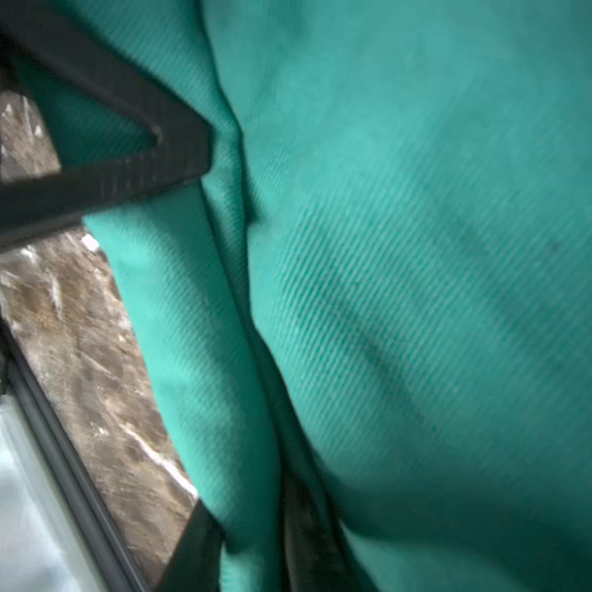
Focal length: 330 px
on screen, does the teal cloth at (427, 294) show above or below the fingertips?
above

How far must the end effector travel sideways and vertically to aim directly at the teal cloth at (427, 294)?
right by 0.032 metres, up by 0.062 metres

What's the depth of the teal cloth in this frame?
0.061 metres

